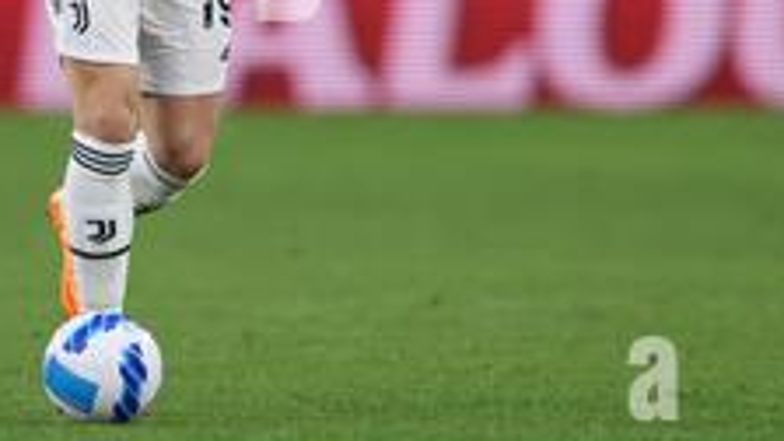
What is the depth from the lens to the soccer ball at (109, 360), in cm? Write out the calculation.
Edge pixels: (40, 366), (163, 366)
True size across the view ≈ 30.8 cm
Apparent size = 163 - 40 = 123 px
Focal length ≈ 3920 px
Depth = focal length * true size / apparent size = 3920 * 30.8 / 123 = 981.6 cm
